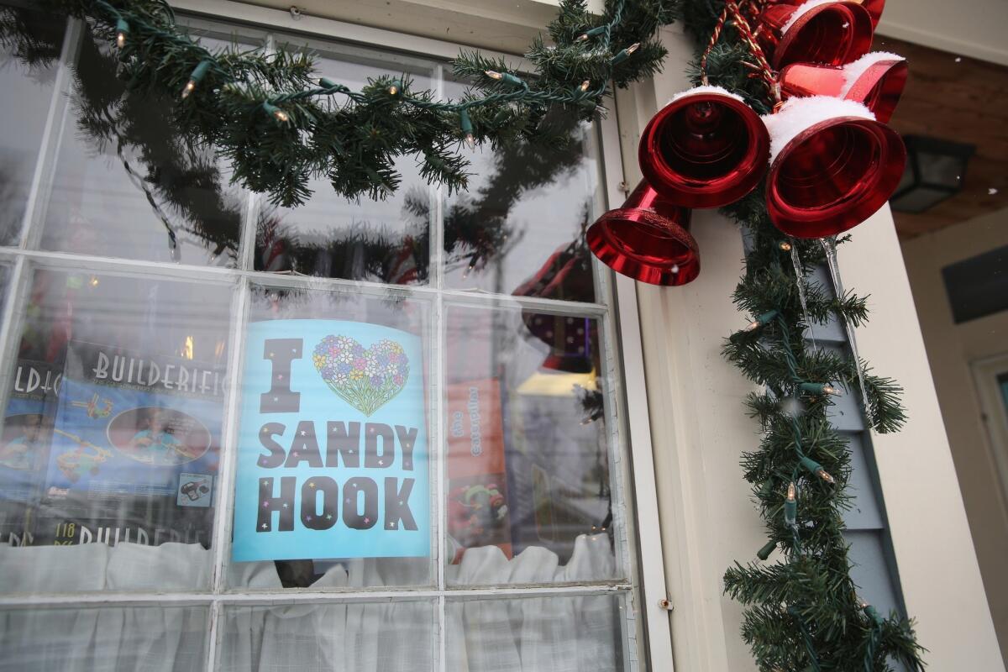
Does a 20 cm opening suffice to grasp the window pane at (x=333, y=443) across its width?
nope
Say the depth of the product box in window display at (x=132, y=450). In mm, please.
Its depth is about 1212 mm.
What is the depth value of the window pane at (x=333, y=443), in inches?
Maybe 51.0 in.
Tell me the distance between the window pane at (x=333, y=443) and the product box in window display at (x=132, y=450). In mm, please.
Around 251 mm.
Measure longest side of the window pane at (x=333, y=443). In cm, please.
39.3 cm or so.
